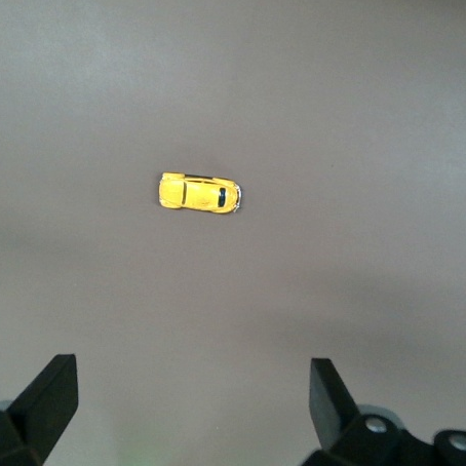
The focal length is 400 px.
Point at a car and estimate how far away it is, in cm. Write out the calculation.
Pixel: (201, 193)
Endpoints: (158, 189), (240, 197)
Apparent size = √((240 − 158)² + (197 − 189)²) = 82 px
Actual size ≈ 11.1 cm
Distance = focal length × actual size / apparent size = 400 × 11.1 / 82 = 54.1 cm
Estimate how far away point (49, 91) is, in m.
0.54
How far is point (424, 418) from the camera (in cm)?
59.6
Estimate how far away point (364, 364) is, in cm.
58.6
